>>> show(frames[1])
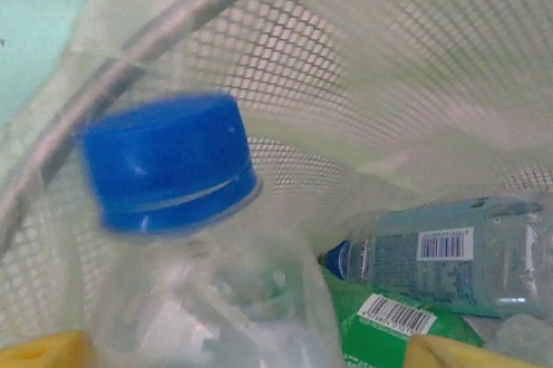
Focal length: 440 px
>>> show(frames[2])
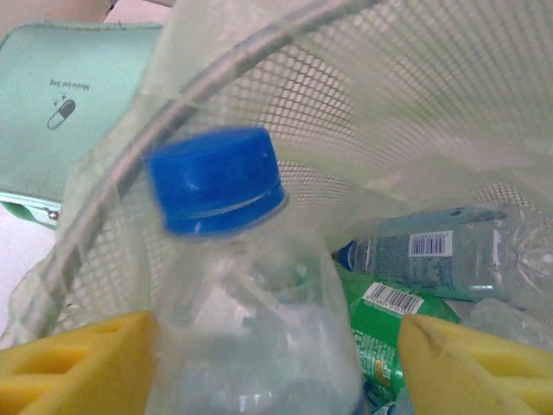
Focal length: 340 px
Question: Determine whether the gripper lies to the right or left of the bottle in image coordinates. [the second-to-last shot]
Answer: left

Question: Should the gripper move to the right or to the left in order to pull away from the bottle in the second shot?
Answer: left

